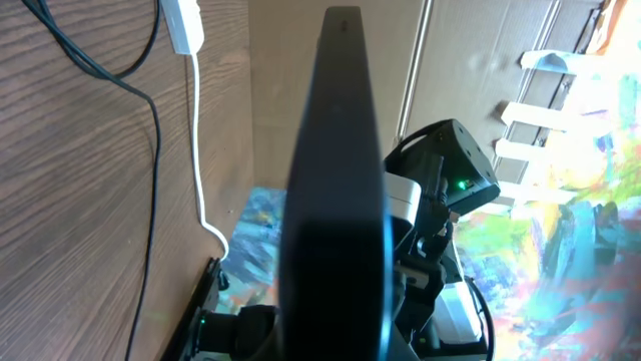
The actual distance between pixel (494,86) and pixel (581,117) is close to 28.7 cm.
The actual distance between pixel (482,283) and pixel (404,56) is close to 93.5 cm.
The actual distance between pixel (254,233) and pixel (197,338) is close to 62.6 cm.
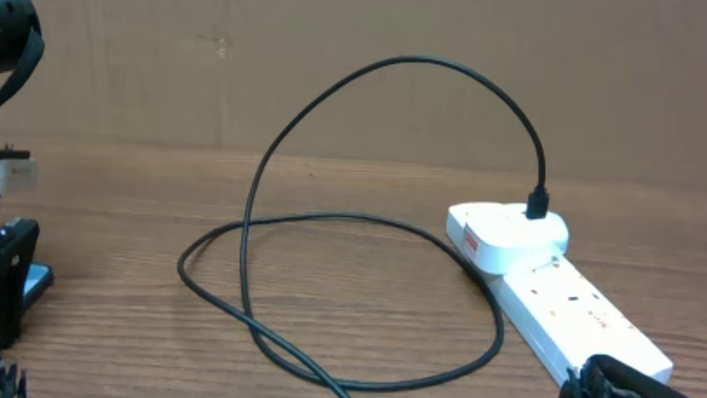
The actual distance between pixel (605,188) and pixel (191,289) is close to 43.6 cm.
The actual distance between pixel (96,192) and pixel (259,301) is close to 23.5 cm.
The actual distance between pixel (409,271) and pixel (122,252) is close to 22.9 cm.
